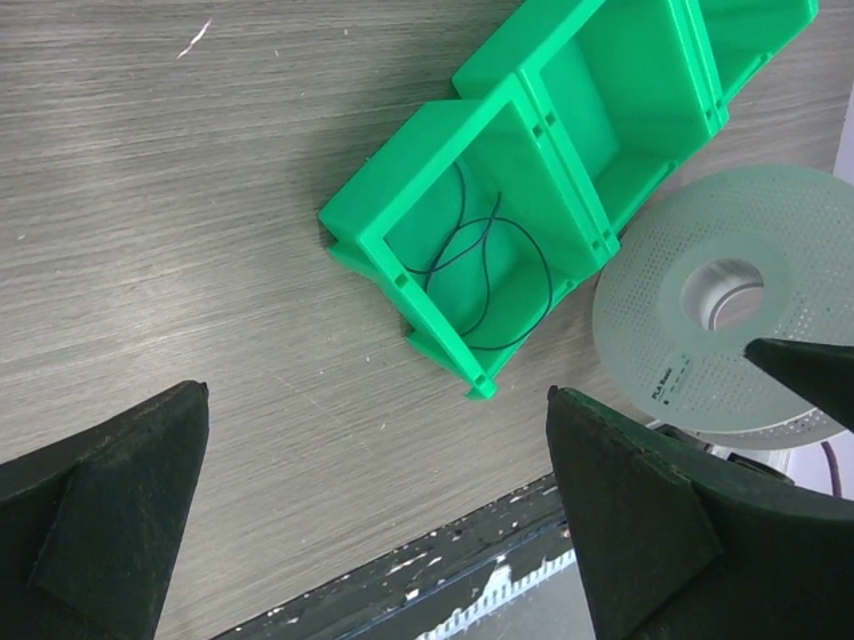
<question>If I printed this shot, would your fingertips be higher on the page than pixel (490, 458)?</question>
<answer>yep</answer>
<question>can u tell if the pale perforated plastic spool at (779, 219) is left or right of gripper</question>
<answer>right</answer>
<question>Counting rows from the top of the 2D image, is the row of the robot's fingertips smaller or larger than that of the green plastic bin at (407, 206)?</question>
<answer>larger</answer>
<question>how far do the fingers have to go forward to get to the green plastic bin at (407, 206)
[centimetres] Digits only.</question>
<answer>14</answer>
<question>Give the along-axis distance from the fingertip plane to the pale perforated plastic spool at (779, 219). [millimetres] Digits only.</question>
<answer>215</answer>
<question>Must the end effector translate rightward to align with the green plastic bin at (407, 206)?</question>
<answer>yep</answer>
